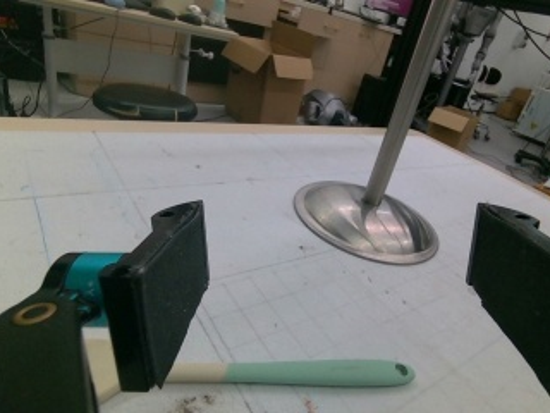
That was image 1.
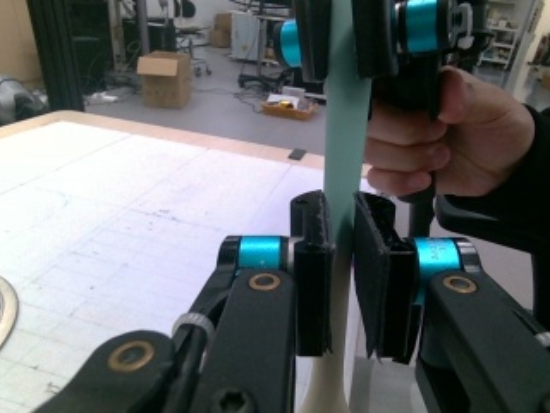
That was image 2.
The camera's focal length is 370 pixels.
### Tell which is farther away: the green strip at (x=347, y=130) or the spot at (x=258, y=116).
The spot at (x=258, y=116)

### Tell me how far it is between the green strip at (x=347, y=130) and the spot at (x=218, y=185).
Approximately 36.9cm

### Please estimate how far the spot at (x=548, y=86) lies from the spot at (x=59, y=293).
Approximately 488.1cm

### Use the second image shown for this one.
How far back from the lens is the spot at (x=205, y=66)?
Approximately 435.2cm

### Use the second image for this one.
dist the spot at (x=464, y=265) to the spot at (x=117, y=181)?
Approximately 43.0cm

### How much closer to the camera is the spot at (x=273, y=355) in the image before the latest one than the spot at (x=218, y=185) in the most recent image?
24.7cm

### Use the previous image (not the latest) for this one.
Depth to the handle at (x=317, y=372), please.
Approximately 20.2cm

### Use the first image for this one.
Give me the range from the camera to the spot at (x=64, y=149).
Approximately 37.4cm

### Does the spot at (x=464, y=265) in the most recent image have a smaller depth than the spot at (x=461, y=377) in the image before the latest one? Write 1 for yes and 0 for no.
1

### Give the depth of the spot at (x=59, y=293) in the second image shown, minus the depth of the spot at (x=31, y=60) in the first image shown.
-187.8cm

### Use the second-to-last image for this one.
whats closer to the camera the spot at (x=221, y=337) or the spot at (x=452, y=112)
The spot at (x=221, y=337)

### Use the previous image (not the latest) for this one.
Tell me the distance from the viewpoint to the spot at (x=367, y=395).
Approximately 19.9cm

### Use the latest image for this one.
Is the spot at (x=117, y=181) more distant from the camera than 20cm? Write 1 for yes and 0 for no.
1

